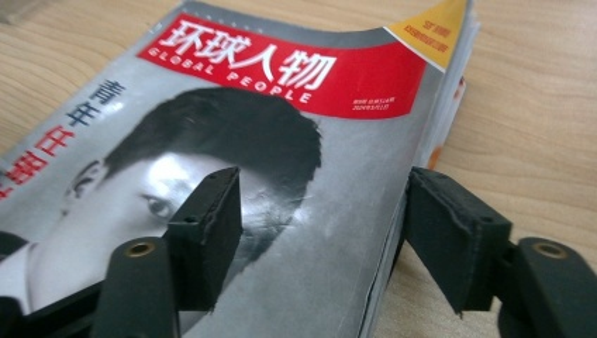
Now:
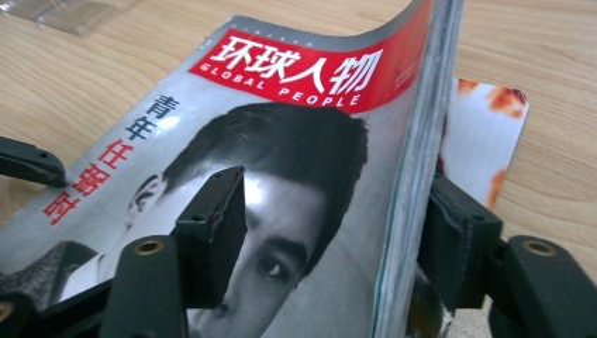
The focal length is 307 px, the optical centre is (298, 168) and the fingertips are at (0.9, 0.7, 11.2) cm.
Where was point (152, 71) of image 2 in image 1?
[92, 58]
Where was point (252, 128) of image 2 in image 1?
[199, 112]
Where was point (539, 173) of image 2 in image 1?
[460, 133]
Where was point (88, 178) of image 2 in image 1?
[22, 166]
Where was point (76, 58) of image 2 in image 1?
[7, 47]
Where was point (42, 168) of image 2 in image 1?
out of view
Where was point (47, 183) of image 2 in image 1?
out of view
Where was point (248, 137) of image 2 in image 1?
[195, 121]
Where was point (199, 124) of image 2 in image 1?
[144, 109]
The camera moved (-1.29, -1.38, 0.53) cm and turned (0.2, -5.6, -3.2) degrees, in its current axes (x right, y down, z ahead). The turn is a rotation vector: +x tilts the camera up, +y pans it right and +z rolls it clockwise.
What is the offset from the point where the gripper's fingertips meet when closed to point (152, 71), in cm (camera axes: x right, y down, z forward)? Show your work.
Match in image 1: (92, 58)
Lens distortion: small
With the camera's turn undone = (92, 58) rotated by (-0.2, 5.6, 3.2) degrees = (139, 55)
Parallax in y = 55 − 71 = -16 px
Pixels from centre = 55 − 168 = -113 px
Depth = (focal length × move down − pixels from centre × move ahead) / parallax = (307 × (-1.38) − (-113) × 0.53) / (-16) = (-423.66 − (-59.89)) / (-16) = -363.77 / (-16) = 22.7 cm
Right of the camera = (x − centre x) × depth / focal length = (152 − 298) × 22.7 / 307 = -10.8 cm
Down from the camera = (y − centre y) × depth / focal length = (71 − 168) × 22.7 / 307 = -7.2 cm
From the fingertips = (right, down, depth) − fingertips = (-10.8, -7.2, 22.7) − (0.9, 0.7, 11.2) = (-11.7, -7.9, 11.5) cm
Would the fingertips close on that exact spot? no
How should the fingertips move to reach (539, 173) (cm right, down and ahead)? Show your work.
Match in image 1: (460, 133)
Lens distortion: small
With the camera's turn undone = (460, 133) rotated by (-0.2, 5.6, 3.2) degrees = (502, 143)
Parallax in x = 502 − 539 = -37 px
Pixels from centre = 502 − 298 = 204 px
Depth = (focal length × move right − pixels from centre × move ahead) / parallax = (307 × (-1.29) − 204 × 0.53) / (-37) = (-396.03 − 108.12) / (-37) = -504.15 / (-37) = 13.6 cm
Right of the camera = (x − centre x) × depth / focal length = (539 − 298) × 13.6 / 307 = 10.7 cm
Down from the camera = (y − centre y) × depth / focal length = (173 − 168) × 13.6 / 307 = 0.2 cm
From the fingertips = (right, down, depth) − fingertips = (10.7, 0.2, 13.6) − (0.9, 0.7, 11.2) = (9.8, -0.5, 2.4) cm
Would the fingertips close on that exact spot? no
